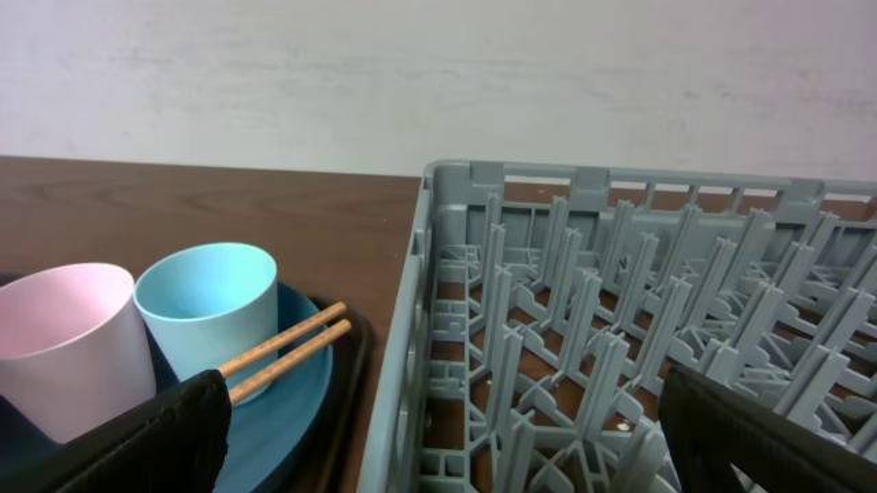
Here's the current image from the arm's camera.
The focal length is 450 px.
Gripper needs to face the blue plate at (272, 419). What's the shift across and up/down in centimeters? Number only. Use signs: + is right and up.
[-10.1, -14.0]
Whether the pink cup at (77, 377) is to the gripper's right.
No.
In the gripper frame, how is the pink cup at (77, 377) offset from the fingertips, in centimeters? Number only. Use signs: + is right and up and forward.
[-17.7, -7.9, 9.7]
